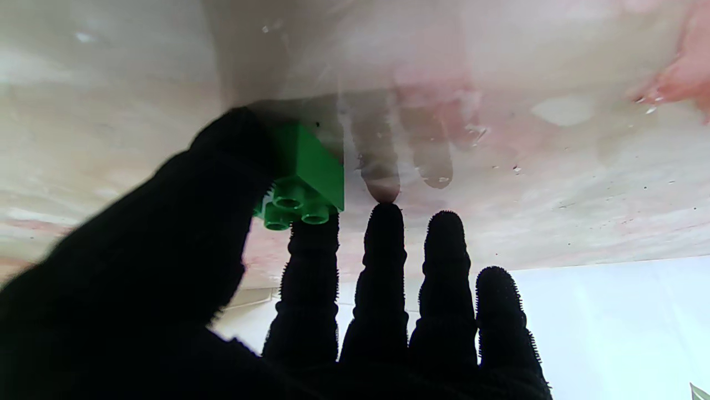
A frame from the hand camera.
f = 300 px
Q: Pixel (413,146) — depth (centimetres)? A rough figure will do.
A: 12 cm
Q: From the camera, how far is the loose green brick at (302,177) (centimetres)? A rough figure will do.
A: 10 cm
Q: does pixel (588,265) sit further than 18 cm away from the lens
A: Yes
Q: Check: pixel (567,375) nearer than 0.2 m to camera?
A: No
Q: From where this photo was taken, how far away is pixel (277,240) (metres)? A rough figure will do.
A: 0.23 m
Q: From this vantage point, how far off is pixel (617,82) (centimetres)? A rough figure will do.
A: 9 cm
